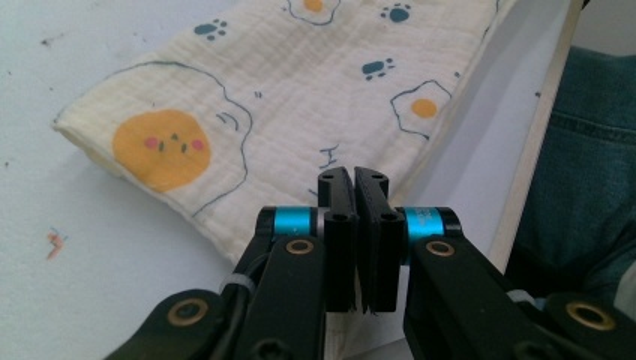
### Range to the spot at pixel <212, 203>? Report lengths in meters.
Around 0.115 m.

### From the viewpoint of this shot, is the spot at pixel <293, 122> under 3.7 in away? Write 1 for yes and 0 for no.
0

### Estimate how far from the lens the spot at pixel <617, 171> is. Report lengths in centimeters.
Around 24.9 cm.

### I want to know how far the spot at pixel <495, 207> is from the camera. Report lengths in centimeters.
Around 13.5 cm.

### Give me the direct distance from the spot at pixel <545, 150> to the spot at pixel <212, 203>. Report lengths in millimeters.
Around 282 mm.

